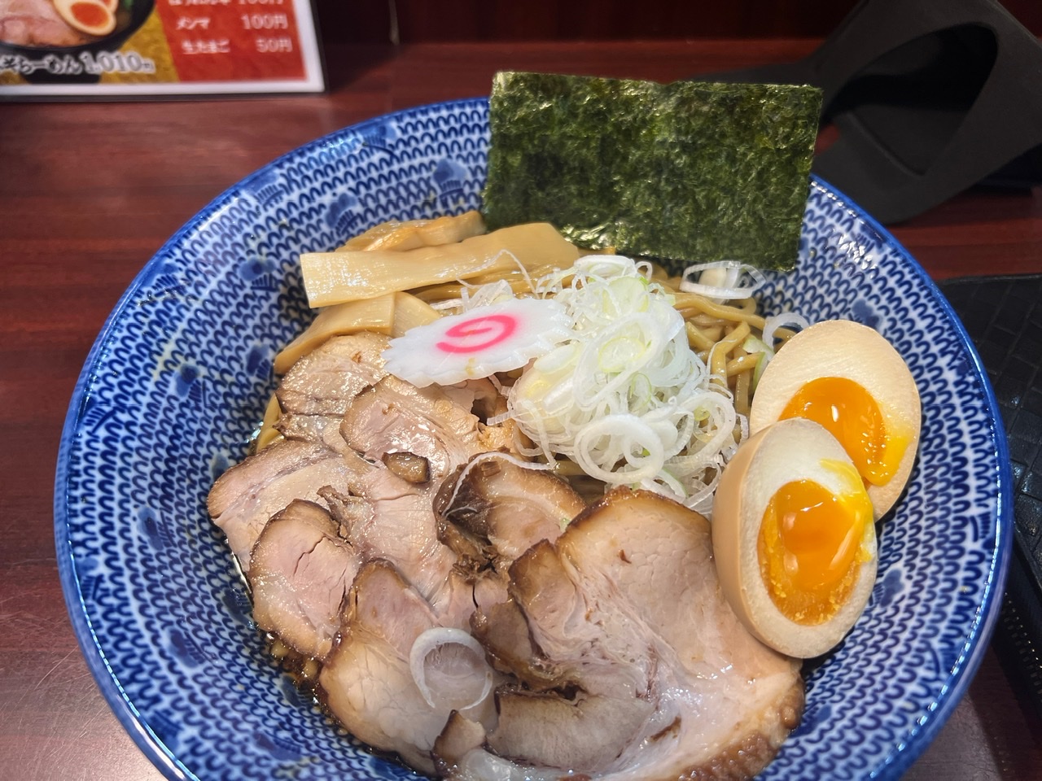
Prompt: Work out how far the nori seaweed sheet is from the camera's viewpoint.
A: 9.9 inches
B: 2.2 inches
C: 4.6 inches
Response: A

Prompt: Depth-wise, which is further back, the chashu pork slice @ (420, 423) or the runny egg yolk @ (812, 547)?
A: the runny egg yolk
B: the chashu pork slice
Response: B

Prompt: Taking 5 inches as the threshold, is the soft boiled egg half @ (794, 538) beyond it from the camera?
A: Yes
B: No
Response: A

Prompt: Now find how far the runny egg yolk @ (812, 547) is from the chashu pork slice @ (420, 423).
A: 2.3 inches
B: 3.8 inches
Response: B

